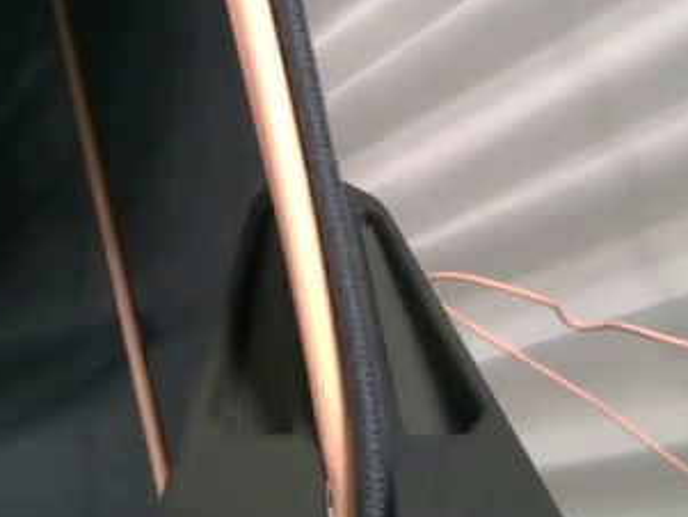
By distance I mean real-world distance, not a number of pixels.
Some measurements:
[request] Judging from the image, how far is point (398, 21) from point (613, 298)?
[reply] approximately 2.4 ft
[request] How far from the camera would you say point (556, 355) is?
[reply] approximately 4.2 ft
[request] camera to point (437, 53) distance pls
[reply] approximately 4.9 ft
[request] What distance is point (398, 136) from the camera at?
[reply] approximately 5.2 ft
[request] How far is point (341, 14) from me, looking through this camera?
[reply] approximately 5.7 ft
